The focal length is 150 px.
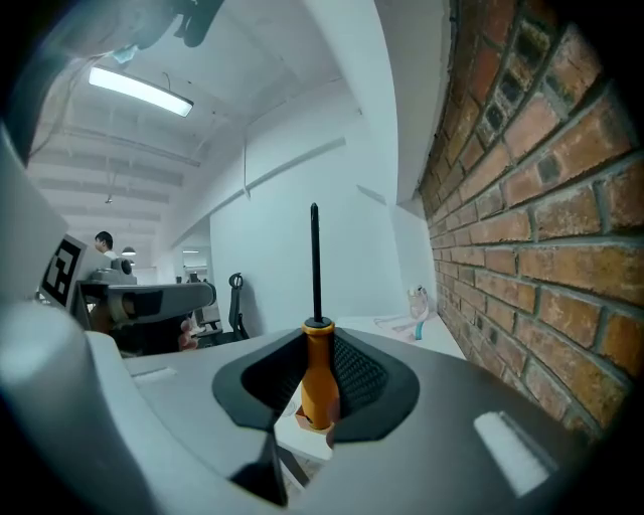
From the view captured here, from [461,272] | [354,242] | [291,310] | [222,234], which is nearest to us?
[461,272]

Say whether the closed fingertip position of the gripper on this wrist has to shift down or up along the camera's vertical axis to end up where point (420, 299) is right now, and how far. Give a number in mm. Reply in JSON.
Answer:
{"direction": "down", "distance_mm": 182}

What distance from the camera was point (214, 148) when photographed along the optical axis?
2054mm

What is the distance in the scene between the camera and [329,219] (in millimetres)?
1186

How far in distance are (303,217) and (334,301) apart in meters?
0.753

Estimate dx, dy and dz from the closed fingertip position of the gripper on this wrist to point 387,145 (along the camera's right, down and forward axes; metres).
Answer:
(0.259, -0.462, 0.362)

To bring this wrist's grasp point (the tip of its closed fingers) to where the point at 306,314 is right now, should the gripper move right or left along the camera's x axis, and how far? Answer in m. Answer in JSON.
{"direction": "left", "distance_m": 0.120}

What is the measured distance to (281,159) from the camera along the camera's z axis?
1361mm

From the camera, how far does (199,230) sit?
2551 mm

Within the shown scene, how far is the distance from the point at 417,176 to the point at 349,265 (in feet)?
2.428

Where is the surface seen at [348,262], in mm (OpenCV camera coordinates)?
(210, 58, 1121)

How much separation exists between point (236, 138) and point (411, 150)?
8.218 ft

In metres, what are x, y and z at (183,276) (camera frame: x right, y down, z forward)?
(-3.584, 0.574, 3.144)

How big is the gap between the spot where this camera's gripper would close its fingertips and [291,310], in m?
1.379

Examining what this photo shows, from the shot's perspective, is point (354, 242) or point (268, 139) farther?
point (268, 139)

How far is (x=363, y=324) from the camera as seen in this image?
0.796 metres

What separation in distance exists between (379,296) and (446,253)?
58.4 centimetres

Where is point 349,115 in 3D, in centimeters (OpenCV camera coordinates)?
(26.0, -124.5, 105.7)

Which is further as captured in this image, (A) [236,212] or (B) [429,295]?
(A) [236,212]

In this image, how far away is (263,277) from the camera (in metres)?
1.525

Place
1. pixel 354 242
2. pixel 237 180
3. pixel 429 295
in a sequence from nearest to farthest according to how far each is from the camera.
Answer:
pixel 429 295, pixel 354 242, pixel 237 180

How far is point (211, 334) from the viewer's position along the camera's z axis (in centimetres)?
107.7

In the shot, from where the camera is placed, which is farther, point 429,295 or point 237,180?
point 237,180

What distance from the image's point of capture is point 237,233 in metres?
1.707

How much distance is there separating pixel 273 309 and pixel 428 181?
1.613m

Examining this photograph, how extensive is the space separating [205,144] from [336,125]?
8.062 feet

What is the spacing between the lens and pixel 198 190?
221.9 cm
